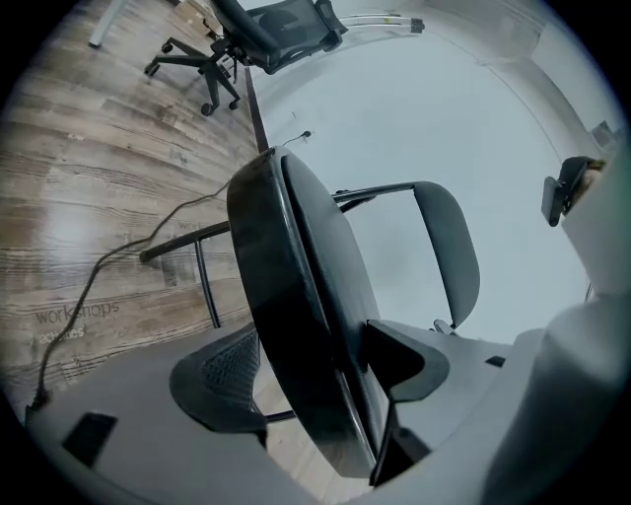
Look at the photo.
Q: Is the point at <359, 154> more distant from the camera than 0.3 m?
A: Yes.
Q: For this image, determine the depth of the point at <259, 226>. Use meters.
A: 0.089 m.
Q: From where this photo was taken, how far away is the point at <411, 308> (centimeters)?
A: 64.4 cm.
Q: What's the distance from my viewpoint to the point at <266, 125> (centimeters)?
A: 94.0 cm.
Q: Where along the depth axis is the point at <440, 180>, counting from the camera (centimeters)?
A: 58.0 cm.
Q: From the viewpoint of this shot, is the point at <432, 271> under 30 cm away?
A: No.
